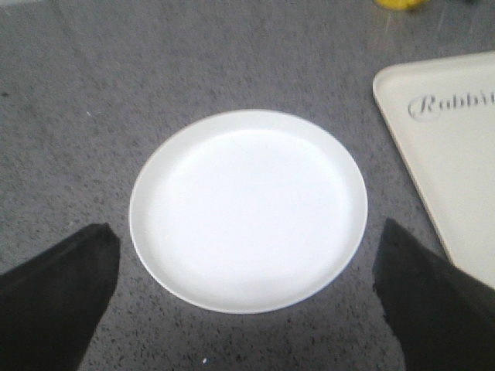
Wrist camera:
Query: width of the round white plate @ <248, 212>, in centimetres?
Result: I'd say 18.5 centimetres.
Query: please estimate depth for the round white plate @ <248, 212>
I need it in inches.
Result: It's roughly 12.5 inches from the lens.
